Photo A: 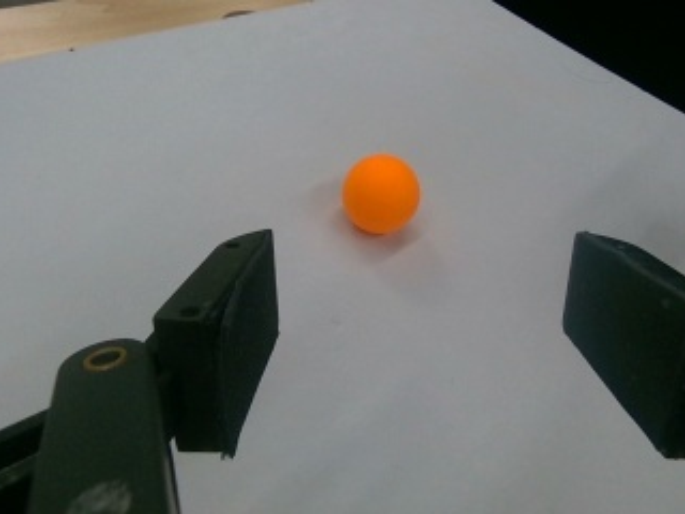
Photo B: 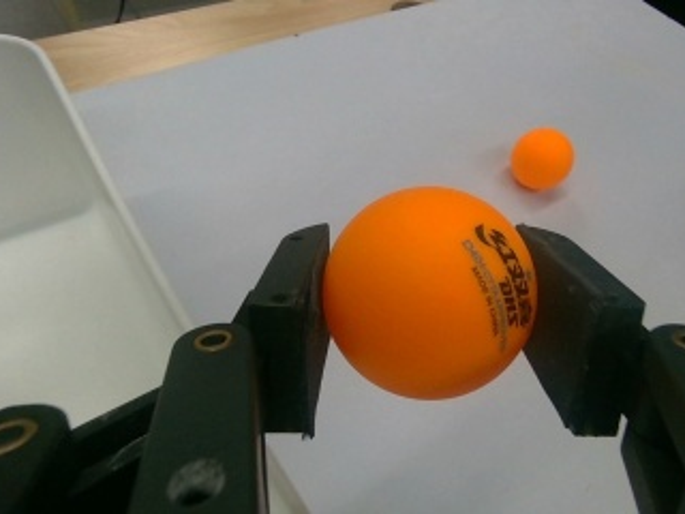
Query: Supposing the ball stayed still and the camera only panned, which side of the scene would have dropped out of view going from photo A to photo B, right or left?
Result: right
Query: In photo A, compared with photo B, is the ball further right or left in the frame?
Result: left
